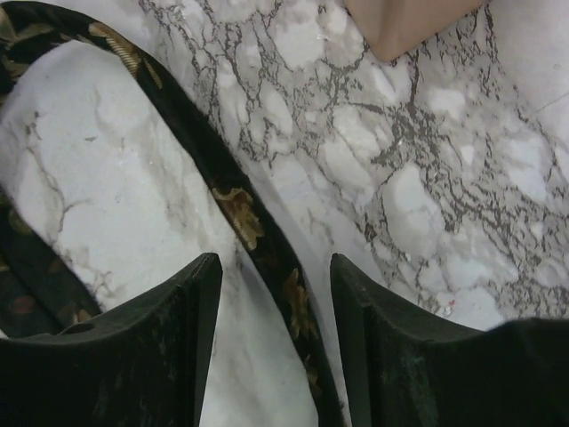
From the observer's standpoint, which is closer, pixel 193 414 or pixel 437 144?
pixel 193 414

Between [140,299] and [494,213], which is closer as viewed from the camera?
[140,299]

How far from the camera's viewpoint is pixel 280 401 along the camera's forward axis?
0.17 metres

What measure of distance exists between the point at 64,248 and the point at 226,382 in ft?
0.37

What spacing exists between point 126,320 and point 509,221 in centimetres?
14.6

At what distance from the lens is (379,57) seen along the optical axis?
0.480 ft

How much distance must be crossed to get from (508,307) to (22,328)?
23.1 cm

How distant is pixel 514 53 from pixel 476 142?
0.04m

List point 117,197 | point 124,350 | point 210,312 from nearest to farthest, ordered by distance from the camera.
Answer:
1. point 124,350
2. point 210,312
3. point 117,197

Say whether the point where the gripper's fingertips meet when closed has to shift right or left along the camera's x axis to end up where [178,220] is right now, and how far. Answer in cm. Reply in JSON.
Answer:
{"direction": "left", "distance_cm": 4.9}

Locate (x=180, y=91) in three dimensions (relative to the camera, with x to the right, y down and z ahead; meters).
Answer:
(-0.048, -0.055, 0.154)

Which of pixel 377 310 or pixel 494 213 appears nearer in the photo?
pixel 377 310

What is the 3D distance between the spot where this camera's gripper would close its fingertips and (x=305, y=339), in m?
0.04

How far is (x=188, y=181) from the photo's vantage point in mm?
171

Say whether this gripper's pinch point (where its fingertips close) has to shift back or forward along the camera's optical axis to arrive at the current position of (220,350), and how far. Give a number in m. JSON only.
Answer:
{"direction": "forward", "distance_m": 0.025}

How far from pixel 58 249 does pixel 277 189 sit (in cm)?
12.8

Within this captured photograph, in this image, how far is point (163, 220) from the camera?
0.575ft

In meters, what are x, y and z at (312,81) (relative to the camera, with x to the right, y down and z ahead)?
(0.011, -0.060, 0.155)

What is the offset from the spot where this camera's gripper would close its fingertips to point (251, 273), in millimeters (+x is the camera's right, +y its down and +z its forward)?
(-12, 8, 19)

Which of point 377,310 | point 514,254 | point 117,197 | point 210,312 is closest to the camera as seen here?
point 377,310

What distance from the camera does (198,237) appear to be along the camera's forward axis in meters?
0.17

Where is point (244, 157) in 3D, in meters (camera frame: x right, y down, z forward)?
(-0.020, -0.028, 0.164)

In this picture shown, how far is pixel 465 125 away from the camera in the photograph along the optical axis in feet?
0.47

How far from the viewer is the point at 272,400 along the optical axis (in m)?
0.17

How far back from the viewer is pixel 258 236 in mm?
143

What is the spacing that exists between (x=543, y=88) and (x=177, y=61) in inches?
6.30

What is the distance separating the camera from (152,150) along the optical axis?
174 mm
